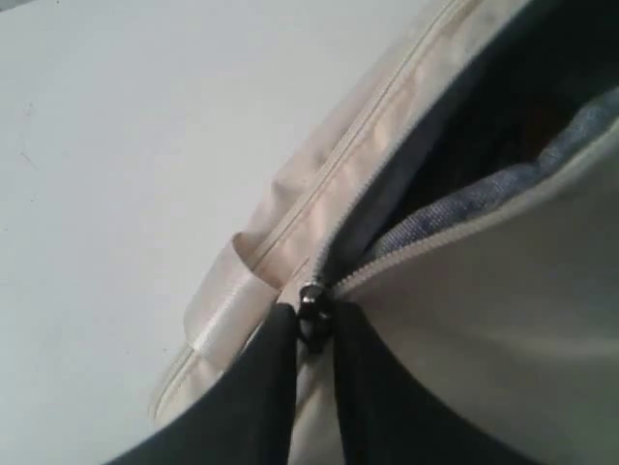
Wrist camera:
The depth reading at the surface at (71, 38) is 437 millimeters.
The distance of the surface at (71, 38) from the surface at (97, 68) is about 44 millimeters.
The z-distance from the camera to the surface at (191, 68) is 406 millimeters.
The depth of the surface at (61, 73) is 431 millimeters.
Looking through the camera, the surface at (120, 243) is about 386 millimeters away.
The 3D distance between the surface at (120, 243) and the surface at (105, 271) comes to 25 millimeters.
